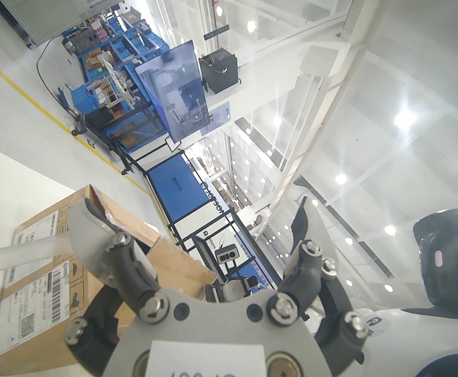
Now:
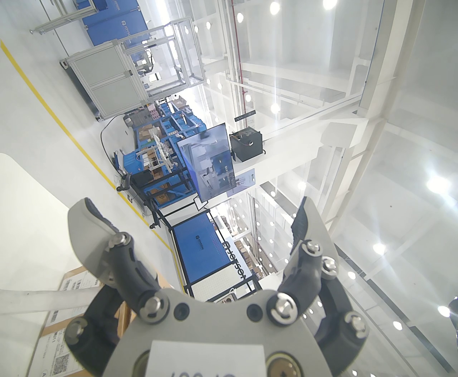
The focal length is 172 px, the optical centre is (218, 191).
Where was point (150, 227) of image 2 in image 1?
[122, 173]
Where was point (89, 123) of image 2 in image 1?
[20, 53]
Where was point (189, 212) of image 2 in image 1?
[162, 155]
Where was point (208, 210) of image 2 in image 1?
[182, 151]
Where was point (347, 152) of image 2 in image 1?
[325, 83]
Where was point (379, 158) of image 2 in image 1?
[354, 90]
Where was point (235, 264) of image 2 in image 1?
[214, 201]
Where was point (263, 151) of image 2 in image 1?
[238, 80]
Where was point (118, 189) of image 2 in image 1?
[73, 133]
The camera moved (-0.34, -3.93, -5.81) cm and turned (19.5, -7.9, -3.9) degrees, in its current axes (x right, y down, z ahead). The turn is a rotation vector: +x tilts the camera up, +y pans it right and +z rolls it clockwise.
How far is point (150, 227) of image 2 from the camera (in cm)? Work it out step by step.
Match in image 1: (122, 173)
Lens distortion: small
Without the rotation = (122, 173) rotated by (-19.5, 7.9, 3.9) degrees = (149, 226)
Parallax in x = 149 − 150 = -1 px, too small to triangulate
Depth by eye ≈ 303.9 cm
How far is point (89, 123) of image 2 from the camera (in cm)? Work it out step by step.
Match in image 1: (20, 53)
Lens distortion: too large to triangulate
Depth by eye ≈ 245.1 cm
